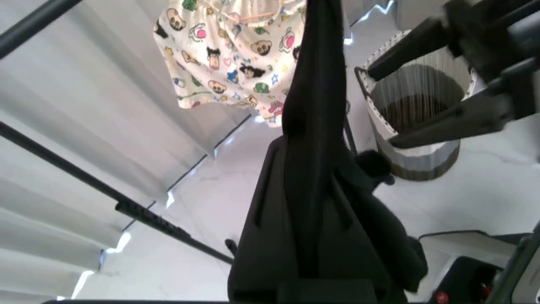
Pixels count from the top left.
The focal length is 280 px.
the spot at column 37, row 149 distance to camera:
1.7 feet.
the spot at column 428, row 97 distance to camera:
3.9 feet.
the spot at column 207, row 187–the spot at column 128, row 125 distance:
1.8 feet.
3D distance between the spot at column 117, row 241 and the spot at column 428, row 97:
6.0 feet.
